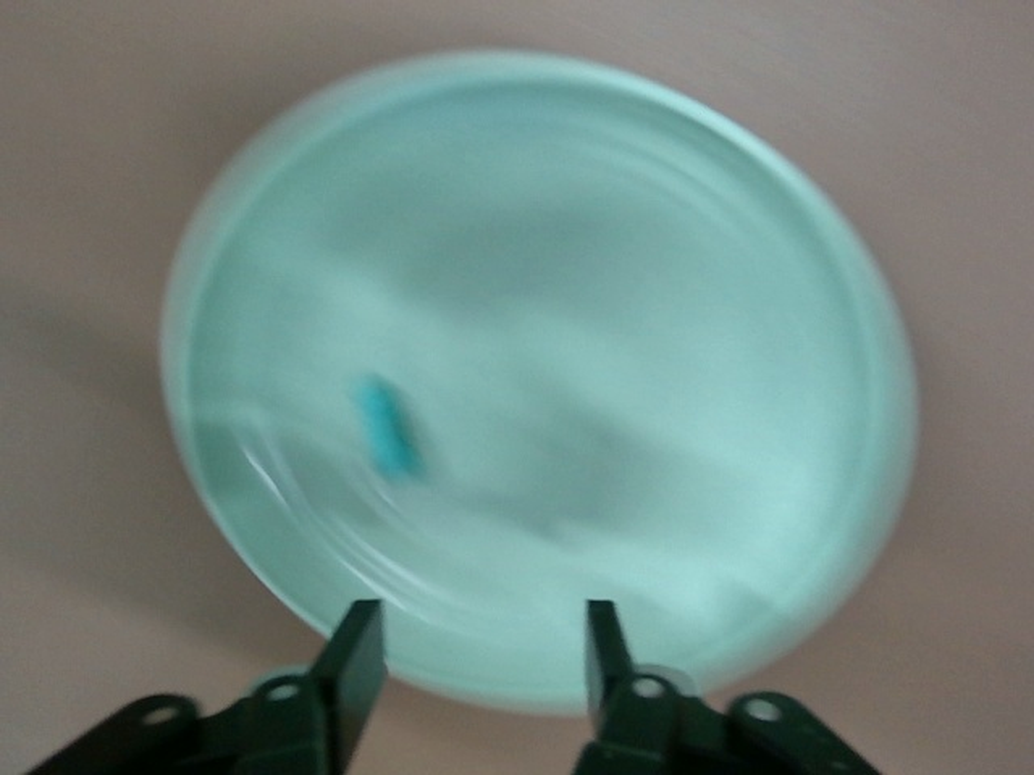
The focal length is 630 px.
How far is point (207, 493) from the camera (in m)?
0.19
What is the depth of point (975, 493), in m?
0.19
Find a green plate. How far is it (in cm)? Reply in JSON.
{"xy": [634, 339], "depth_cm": 18.0}
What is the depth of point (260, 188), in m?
0.15
